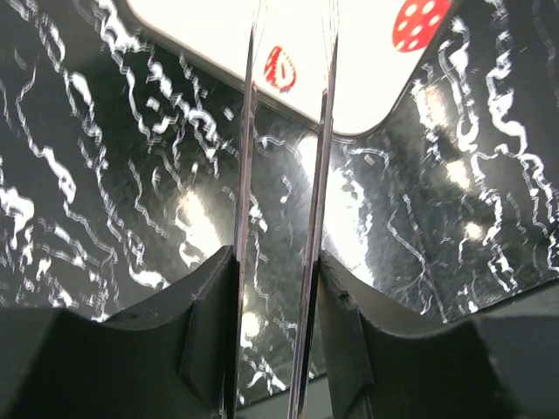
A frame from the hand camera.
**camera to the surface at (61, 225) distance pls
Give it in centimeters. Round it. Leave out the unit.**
33

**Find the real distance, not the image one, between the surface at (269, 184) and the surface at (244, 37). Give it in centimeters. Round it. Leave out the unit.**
13

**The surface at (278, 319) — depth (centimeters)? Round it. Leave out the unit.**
36

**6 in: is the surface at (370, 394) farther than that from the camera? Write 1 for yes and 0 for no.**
0

